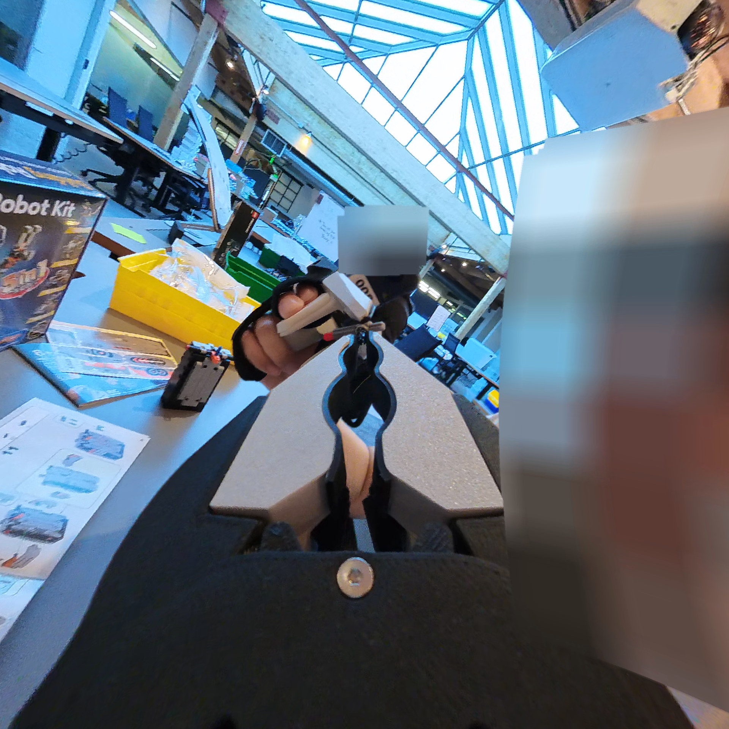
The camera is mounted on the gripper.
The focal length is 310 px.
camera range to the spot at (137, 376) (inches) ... 18.9
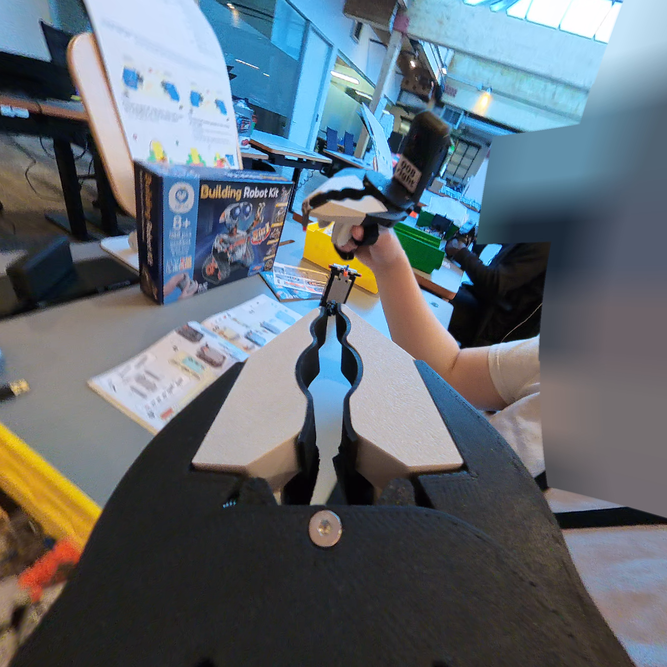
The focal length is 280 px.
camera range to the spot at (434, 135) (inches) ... 11.9
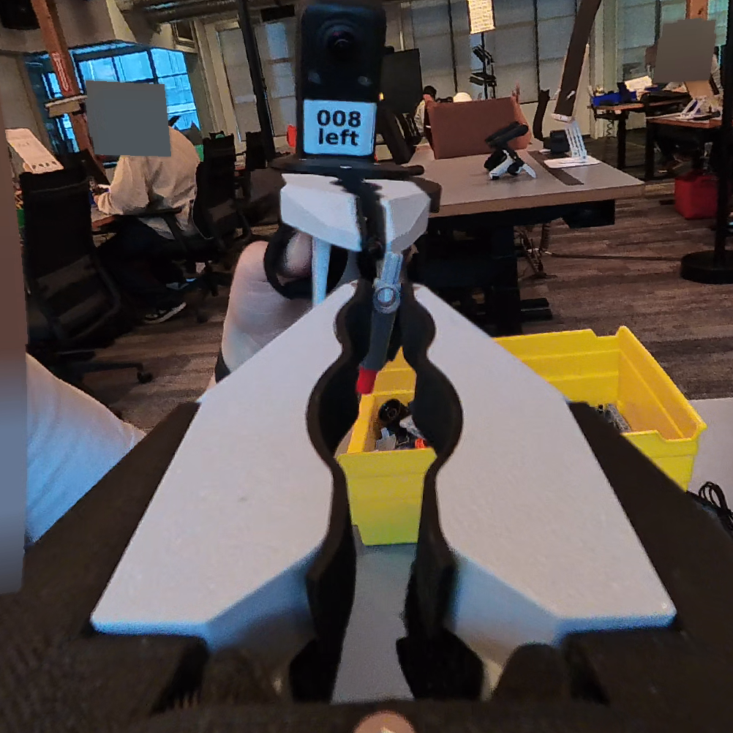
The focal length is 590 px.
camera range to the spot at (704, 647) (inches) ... 2.4
